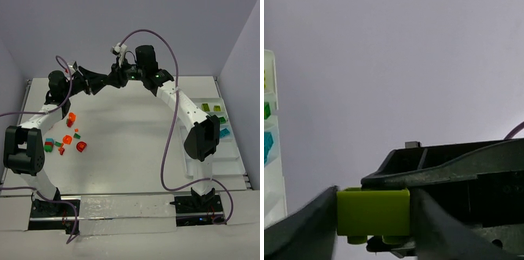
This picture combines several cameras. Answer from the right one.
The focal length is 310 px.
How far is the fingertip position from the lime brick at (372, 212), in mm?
19

